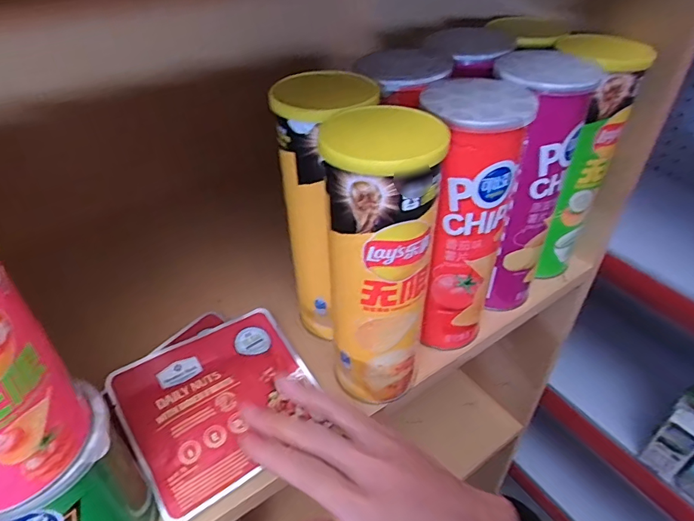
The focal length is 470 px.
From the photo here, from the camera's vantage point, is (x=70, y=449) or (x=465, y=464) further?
(x=465, y=464)

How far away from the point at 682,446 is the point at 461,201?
0.63 meters

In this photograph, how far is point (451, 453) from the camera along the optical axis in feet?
2.22

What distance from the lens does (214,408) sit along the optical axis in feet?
1.10

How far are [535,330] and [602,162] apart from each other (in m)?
0.26

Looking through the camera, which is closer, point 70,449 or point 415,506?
point 70,449

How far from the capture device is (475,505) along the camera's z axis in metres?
0.29

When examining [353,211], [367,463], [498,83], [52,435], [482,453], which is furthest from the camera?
[482,453]

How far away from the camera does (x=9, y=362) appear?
177 millimetres

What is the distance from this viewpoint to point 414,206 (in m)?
0.25

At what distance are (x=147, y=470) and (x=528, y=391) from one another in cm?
50.3

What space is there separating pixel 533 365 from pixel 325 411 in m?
0.41

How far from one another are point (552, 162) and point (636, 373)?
747mm

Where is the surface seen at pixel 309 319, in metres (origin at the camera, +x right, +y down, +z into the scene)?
(-0.033, 0.052, 0.408)

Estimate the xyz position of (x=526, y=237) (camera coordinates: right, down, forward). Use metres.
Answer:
(0.146, -0.019, 0.378)

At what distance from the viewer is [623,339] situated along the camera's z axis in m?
0.88

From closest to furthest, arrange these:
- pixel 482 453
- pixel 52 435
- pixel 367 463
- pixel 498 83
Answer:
pixel 52 435
pixel 367 463
pixel 498 83
pixel 482 453

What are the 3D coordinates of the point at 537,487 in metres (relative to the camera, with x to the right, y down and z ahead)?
(0.405, 0.482, 0.987)

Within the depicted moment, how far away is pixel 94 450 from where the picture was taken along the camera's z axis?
0.23 meters

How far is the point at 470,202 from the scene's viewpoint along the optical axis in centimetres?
30.4

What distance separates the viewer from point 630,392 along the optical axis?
3.003 ft

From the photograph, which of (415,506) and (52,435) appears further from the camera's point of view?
(415,506)
